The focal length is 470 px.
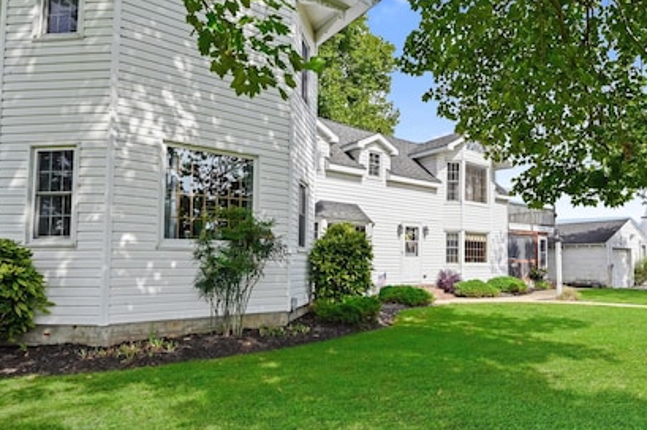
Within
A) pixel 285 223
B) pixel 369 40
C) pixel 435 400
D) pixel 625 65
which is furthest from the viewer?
pixel 369 40

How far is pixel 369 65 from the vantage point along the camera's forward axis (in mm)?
32684

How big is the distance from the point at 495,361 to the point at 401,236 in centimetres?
1247

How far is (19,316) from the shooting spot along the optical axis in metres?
7.33

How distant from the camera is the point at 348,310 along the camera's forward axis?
994cm

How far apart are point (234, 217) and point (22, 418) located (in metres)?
4.60

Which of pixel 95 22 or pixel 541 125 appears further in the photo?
pixel 95 22

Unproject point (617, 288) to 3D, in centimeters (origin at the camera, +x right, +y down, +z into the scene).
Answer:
(1602, 399, 2383)

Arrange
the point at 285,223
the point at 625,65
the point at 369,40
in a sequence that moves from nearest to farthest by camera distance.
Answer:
the point at 625,65 < the point at 285,223 < the point at 369,40

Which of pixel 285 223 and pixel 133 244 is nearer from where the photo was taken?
pixel 133 244

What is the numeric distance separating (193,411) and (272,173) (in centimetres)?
553

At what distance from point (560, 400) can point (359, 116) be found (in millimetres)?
28376

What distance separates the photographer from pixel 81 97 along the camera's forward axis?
8.19m

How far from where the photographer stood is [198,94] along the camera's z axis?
8835 millimetres

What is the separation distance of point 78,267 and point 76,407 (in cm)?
337

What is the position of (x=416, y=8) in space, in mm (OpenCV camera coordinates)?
(1296, -2813, 6360)

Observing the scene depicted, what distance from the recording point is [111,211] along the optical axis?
7930 millimetres

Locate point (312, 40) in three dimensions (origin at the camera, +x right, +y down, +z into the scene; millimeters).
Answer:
(-223, -4416, 12074)

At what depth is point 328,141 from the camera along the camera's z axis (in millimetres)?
17980

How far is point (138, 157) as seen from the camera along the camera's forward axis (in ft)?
27.1

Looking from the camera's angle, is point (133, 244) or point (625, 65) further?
point (133, 244)

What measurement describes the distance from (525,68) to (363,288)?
738 centimetres

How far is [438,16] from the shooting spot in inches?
245
